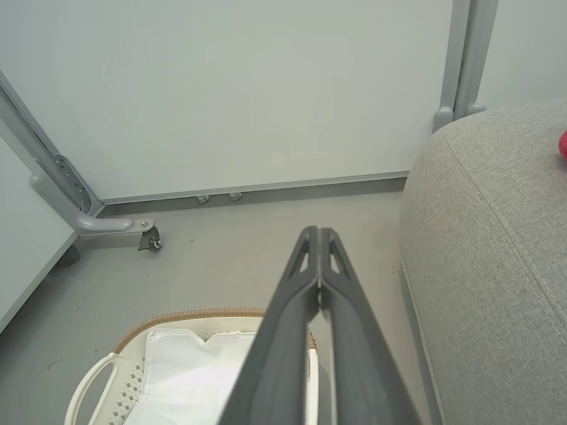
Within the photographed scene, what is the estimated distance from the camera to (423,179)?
1.213 ft

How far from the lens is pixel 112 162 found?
84.6 centimetres

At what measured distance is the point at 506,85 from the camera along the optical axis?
575 millimetres

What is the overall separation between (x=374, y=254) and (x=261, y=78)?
1.523 ft

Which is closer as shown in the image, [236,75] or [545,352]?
[545,352]

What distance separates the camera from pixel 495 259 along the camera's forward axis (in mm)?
221

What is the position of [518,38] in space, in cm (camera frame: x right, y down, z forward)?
(44.8, -33.7, 51.8)

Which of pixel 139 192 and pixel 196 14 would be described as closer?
pixel 196 14

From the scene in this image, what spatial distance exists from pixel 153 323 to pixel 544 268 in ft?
1.619

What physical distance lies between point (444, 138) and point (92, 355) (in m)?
0.780

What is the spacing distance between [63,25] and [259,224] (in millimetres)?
599

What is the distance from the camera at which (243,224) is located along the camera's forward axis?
848mm

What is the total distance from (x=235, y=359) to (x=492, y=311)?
40.0 cm

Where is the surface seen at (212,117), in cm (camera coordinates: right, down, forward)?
(-16.5, -22.5, 72.1)

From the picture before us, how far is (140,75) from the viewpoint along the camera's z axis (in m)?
0.679

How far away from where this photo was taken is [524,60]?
21.23 inches

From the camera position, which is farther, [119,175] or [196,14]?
[119,175]

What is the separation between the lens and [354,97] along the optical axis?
0.642 meters

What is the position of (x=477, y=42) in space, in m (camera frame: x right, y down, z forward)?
(0.373, -0.329, 0.536)

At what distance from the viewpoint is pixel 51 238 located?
2.509 ft

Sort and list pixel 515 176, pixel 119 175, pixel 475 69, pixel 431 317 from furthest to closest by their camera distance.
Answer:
pixel 119 175 > pixel 475 69 > pixel 431 317 > pixel 515 176

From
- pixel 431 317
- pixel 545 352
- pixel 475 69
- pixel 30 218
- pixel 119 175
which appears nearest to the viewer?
pixel 545 352

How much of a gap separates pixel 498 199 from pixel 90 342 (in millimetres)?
802
